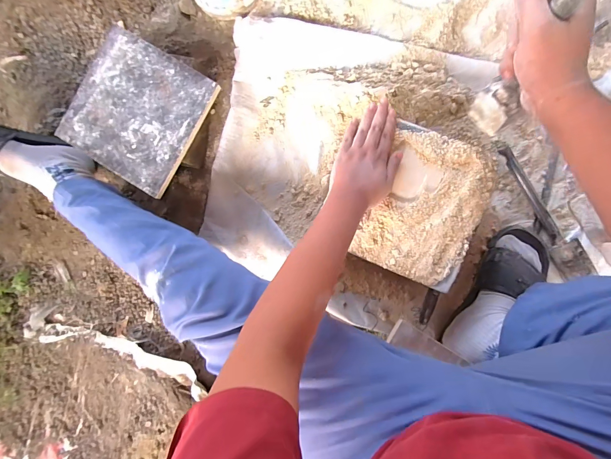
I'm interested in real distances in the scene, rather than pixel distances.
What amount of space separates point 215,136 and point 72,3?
0.48 m

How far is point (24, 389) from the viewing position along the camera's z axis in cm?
70.2

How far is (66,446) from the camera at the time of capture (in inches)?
27.14

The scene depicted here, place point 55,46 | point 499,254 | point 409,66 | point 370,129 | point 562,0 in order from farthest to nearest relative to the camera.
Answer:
point 55,46 > point 409,66 > point 499,254 > point 370,129 > point 562,0

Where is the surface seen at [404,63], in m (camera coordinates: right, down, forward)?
(0.200, -0.335, 0.609)

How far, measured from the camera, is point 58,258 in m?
0.71

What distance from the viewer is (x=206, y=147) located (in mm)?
692

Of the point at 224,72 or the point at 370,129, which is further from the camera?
the point at 224,72

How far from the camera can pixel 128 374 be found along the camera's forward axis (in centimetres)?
67.9

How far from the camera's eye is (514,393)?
34.5 centimetres

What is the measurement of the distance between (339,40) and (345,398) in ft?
2.15

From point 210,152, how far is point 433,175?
0.48 metres

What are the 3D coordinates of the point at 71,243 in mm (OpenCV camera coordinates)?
(-556, 33, 717)

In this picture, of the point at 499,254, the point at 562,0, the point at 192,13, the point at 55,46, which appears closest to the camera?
the point at 562,0

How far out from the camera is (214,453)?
0.19 m

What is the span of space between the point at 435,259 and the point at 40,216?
86.4 centimetres

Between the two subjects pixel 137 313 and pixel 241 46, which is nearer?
pixel 241 46

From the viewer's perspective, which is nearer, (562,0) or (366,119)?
(562,0)

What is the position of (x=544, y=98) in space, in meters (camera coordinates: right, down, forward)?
(0.247, -0.135, 0.311)

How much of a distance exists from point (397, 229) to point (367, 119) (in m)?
0.19

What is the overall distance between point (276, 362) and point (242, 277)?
0.752 feet

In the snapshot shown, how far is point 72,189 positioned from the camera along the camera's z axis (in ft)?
1.92

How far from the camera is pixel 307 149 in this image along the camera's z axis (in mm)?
645
